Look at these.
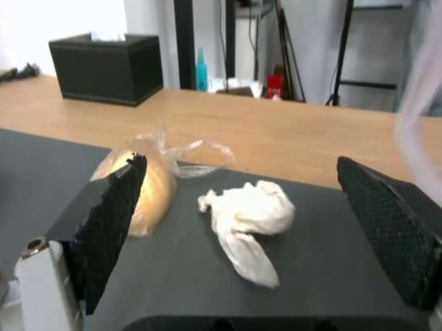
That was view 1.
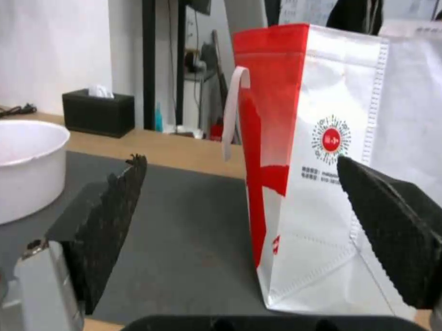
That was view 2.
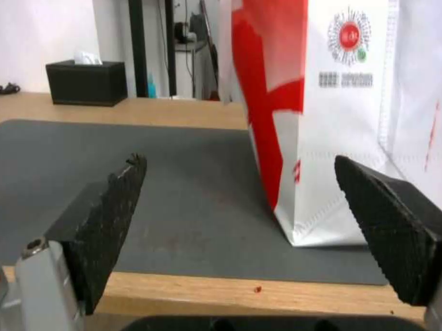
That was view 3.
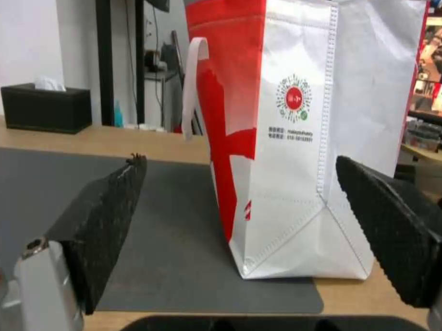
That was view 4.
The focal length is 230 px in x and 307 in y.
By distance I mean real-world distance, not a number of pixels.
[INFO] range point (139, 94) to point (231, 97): 51.9 inches
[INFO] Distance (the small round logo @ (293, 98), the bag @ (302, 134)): 1.4 inches
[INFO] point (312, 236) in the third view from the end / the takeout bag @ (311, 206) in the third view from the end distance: 1.2 inches
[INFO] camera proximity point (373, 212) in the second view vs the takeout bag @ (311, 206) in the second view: point (373, 212) in the second view
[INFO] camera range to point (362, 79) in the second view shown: 10.7 inches
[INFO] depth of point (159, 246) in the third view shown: 11.9 inches
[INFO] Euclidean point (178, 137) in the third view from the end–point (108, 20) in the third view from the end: 15.6 inches
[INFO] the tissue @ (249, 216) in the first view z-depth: 8.2 inches
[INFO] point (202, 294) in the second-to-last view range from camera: 10.1 inches
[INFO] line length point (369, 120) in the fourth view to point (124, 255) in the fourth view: 14.6 inches
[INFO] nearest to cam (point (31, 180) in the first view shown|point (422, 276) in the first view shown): point (422, 276) in the first view shown
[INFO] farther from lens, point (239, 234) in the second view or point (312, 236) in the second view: point (239, 234) in the second view
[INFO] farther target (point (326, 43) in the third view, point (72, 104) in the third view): point (72, 104) in the third view
